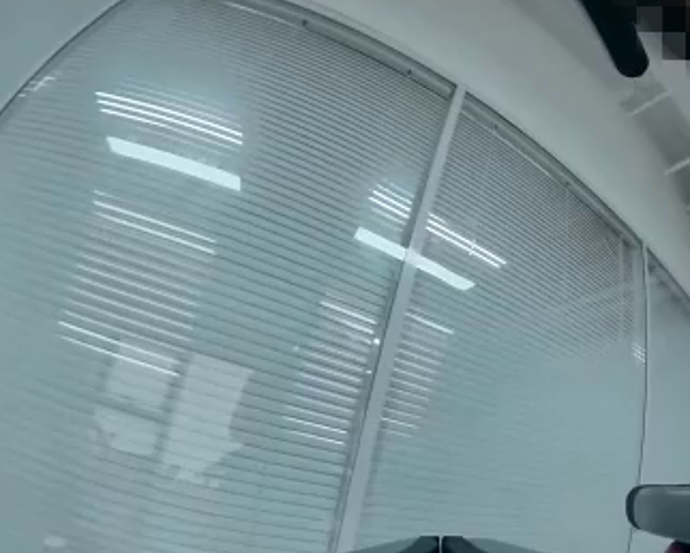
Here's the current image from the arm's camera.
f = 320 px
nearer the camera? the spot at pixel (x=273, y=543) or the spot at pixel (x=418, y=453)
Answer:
The spot at pixel (x=273, y=543).
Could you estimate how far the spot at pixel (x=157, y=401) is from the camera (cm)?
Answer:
53.7 centimetres.
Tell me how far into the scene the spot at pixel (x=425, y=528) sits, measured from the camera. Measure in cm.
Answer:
53.2 centimetres.
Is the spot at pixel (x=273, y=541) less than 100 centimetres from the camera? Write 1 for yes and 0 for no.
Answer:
1
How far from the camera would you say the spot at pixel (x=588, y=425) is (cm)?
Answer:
73.3 centimetres.
